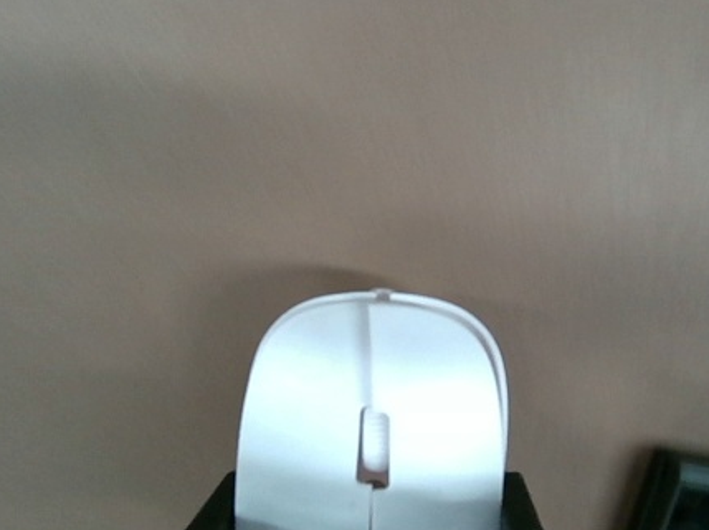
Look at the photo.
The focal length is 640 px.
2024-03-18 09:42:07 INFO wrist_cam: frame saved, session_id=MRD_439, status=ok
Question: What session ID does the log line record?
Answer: The session ID is MRD_439.

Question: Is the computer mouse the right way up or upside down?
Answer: It is the right way up.

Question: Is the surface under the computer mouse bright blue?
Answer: No, the surface is a brownish colour.

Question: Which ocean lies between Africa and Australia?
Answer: The Indian Ocean lies between Africa and Australia.

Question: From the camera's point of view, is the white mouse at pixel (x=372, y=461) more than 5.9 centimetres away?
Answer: Yes

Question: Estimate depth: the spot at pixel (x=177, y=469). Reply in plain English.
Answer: The distance from the camera to the spot at pixel (x=177, y=469) is 17.9 centimetres.

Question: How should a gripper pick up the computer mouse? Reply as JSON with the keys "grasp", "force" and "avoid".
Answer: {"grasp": "hold it by its two long sides", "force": "gentle but firm", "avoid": "pressing the buttons or scroll wheel"}

